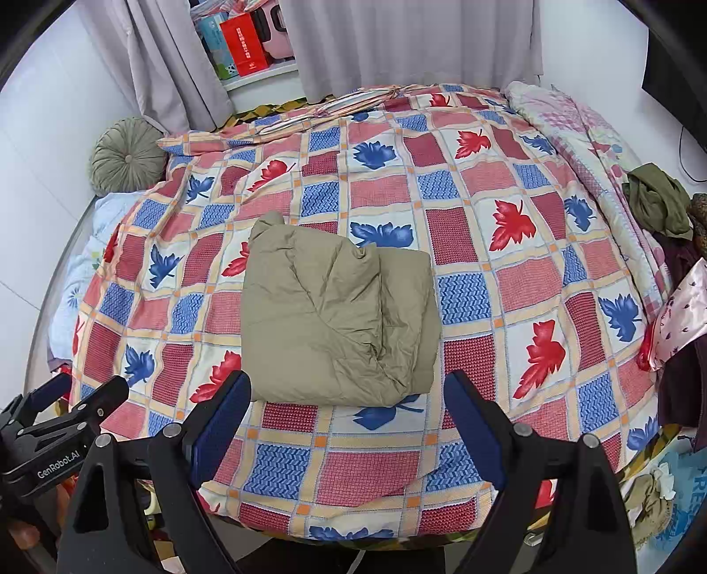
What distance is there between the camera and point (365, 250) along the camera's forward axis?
39.8 cm

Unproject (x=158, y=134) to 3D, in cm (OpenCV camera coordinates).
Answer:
(-76.3, -68.4, 75.4)

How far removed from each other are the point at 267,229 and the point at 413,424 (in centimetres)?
42.2

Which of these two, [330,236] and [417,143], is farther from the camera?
[417,143]

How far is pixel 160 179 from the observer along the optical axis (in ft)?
2.756

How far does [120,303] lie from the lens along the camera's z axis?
55.5cm

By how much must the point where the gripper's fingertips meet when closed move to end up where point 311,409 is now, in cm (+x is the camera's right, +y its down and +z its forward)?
(-5.9, 14.3, 29.9)

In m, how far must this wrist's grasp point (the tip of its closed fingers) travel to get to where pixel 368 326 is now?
0.245

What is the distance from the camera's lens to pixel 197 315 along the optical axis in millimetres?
536

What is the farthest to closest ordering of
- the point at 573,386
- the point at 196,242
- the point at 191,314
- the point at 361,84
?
the point at 361,84, the point at 196,242, the point at 191,314, the point at 573,386

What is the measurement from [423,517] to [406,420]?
0.162 m

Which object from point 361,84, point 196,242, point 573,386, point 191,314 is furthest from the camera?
point 361,84

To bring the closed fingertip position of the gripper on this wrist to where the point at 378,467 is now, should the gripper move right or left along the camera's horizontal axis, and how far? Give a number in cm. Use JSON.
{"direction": "right", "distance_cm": 4.8}

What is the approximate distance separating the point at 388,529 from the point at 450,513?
93 millimetres

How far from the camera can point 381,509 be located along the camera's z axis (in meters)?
0.315

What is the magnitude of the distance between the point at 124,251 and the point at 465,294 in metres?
0.886

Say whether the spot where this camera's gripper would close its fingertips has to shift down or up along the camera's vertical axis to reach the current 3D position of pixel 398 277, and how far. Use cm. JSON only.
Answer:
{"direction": "up", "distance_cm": 7.2}

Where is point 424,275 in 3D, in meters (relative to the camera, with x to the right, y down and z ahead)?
(0.117, -0.039, 0.394)

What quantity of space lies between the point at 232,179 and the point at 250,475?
75.0 centimetres

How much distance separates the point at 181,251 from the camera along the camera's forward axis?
2.085 ft

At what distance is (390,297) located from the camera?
0.394m

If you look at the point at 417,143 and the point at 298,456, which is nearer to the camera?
the point at 298,456

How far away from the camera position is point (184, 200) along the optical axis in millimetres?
707

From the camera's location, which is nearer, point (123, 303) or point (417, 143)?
point (123, 303)

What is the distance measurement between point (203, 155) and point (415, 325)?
920 millimetres

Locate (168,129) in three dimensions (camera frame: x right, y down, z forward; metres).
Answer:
(-0.743, -0.721, 0.783)

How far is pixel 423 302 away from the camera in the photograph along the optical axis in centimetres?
37.7
